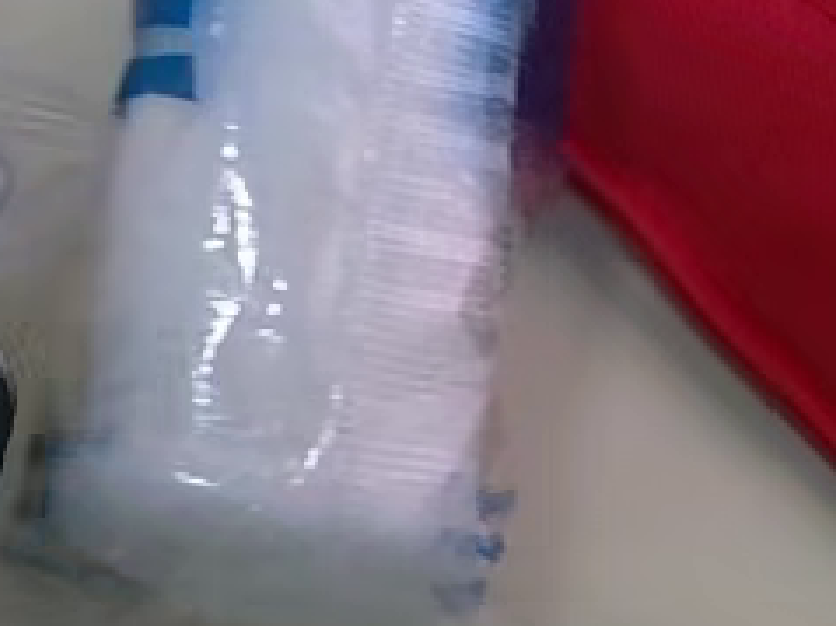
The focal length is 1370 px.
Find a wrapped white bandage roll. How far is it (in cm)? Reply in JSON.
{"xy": [344, 78], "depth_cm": 11.0}
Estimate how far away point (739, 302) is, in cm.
13.4
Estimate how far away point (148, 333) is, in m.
0.105
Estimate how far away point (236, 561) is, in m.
0.102
